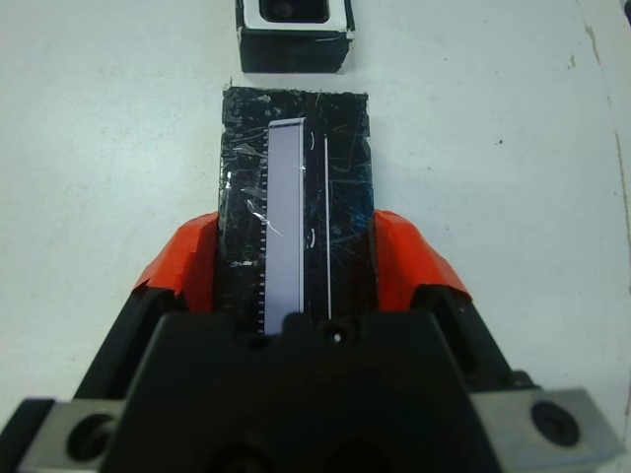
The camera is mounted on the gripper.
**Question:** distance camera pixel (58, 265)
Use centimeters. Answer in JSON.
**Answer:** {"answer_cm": 12.2}

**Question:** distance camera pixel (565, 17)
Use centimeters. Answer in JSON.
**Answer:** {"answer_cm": 16.7}

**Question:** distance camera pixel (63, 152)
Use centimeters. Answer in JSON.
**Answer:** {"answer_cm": 13.1}

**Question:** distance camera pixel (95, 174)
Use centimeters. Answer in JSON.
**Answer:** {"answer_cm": 13.0}

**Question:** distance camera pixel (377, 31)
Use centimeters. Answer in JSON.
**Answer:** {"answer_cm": 15.4}

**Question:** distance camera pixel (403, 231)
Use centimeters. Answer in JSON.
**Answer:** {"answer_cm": 10.0}

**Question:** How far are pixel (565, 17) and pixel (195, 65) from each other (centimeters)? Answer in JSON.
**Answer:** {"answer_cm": 21.6}

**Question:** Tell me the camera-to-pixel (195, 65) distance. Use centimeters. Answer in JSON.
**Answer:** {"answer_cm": 14.3}

